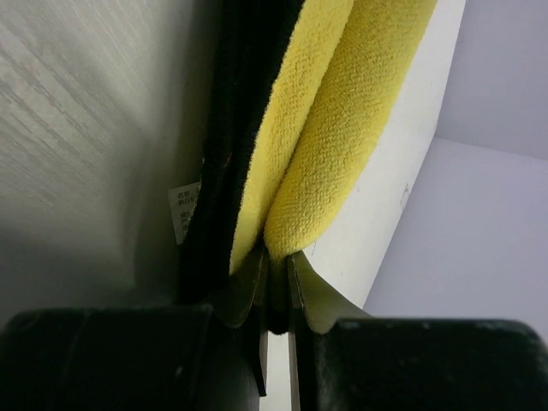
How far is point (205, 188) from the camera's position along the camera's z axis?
0.328 ft

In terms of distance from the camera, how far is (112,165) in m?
0.08

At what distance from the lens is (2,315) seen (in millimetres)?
70

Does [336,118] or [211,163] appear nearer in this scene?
[211,163]

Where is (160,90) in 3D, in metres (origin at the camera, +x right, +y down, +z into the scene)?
(-0.031, -0.031, 0.087)

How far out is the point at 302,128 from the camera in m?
0.13

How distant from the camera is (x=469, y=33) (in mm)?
612

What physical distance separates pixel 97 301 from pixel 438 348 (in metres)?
0.09

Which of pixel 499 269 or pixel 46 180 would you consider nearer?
pixel 46 180

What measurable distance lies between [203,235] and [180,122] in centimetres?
3.4

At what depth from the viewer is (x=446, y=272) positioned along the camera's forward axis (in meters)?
0.69

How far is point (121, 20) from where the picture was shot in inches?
2.84

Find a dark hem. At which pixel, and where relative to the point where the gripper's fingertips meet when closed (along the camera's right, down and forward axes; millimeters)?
[244,103], offset (-9, -50, -50)

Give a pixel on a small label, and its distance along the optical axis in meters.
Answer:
(183,214), 0.109 meters

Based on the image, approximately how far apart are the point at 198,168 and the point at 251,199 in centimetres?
2.0

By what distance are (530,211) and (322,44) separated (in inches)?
31.41

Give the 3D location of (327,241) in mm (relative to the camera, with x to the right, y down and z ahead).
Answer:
(38, 25, 275)

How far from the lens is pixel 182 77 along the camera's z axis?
0.09 metres

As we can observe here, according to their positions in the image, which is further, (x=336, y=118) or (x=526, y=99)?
(x=526, y=99)
